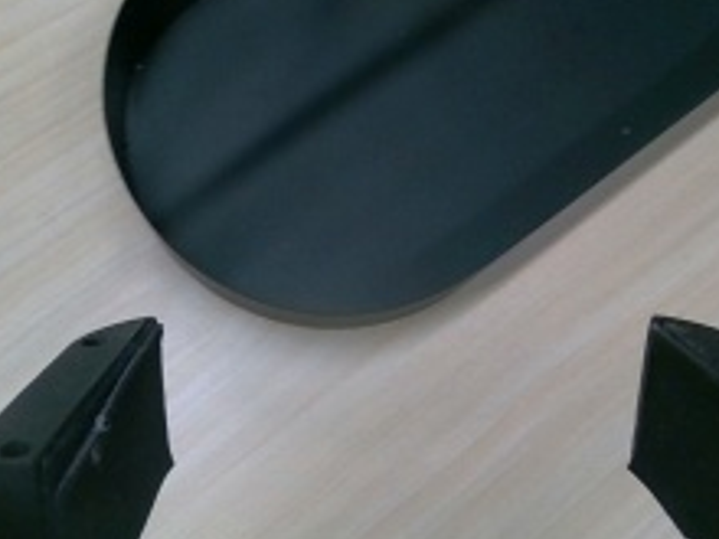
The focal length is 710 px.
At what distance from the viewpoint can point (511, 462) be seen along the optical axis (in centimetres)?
24.2

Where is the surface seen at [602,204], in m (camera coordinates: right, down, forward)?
(0.090, -0.024, 0.268)

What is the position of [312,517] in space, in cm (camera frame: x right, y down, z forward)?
(-1.6, 8.3, 23.2)

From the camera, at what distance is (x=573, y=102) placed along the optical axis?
0.275 meters

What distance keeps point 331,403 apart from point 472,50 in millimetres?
143

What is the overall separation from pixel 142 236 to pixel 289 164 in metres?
0.058

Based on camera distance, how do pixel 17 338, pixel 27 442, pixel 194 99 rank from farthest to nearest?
1. pixel 194 99
2. pixel 17 338
3. pixel 27 442

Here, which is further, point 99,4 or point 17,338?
point 99,4

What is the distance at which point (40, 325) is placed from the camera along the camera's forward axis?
0.782ft

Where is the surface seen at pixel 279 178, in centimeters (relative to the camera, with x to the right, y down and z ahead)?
(-2.9, -3.3, 25.8)

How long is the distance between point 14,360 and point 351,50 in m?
0.165

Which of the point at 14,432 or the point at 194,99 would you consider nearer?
the point at 14,432

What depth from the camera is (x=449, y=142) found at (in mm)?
267

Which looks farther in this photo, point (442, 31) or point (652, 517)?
point (442, 31)

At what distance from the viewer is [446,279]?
0.834 feet

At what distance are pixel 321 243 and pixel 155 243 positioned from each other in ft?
0.193

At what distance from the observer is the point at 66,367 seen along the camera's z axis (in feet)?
0.272

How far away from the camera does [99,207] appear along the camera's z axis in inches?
9.85

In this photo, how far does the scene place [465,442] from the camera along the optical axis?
24.2 centimetres

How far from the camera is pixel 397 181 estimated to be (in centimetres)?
26.2

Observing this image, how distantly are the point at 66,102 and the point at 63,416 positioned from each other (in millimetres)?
216

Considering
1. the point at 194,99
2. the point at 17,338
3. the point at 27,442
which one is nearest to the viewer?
the point at 27,442

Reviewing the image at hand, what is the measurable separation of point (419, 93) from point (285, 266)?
8.3 cm
